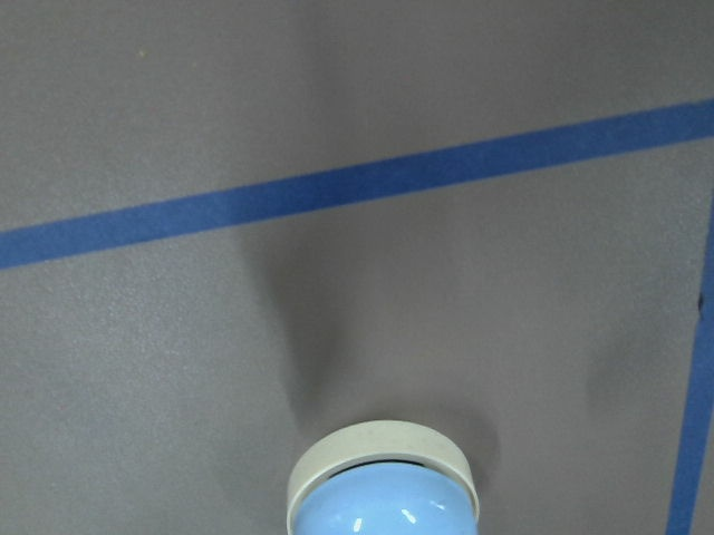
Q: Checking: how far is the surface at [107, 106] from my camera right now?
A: That's 130 mm.
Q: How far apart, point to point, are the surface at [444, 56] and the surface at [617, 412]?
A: Approximately 137 mm.
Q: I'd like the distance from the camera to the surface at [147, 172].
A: Roughly 138 mm.
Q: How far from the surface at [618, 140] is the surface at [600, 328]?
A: I'd say 61 mm.
